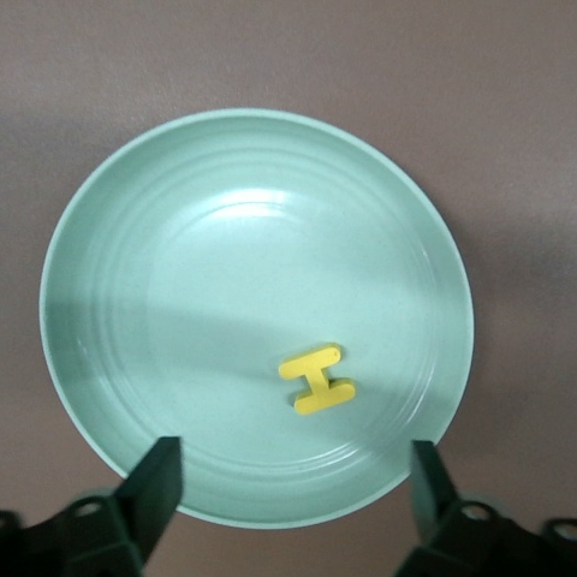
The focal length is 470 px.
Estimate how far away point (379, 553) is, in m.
0.267
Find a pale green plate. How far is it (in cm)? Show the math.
Position in the image: (118, 313)
Edge pixels: (68, 203), (445, 432)
Size in the image = sqrt((445 - 68)^2 + (432 - 203)^2) = 441 px
Real size: about 19.9 cm
Depth = focal length * real size / size in the image = 470 * 19.9 / 441 = 21.2 cm
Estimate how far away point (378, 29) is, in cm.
20.6
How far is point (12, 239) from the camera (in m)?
0.236
